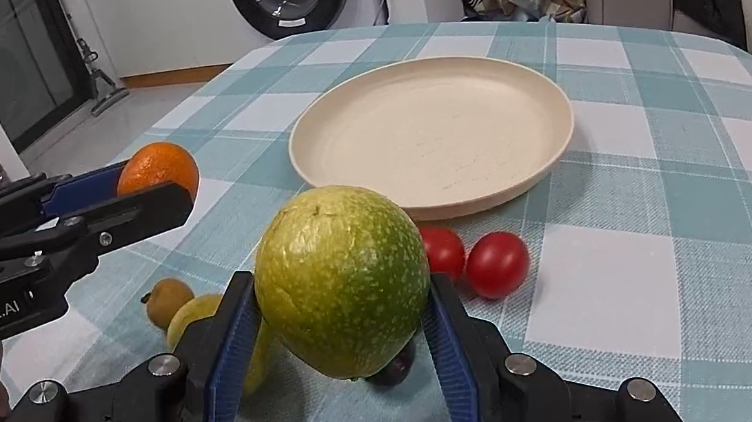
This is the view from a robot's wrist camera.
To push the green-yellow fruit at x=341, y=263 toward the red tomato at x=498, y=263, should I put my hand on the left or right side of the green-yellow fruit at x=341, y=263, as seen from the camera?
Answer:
Left
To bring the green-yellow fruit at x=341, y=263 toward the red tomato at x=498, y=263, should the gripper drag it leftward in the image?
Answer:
No
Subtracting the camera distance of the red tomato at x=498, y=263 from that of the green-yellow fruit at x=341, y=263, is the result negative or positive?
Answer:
Negative
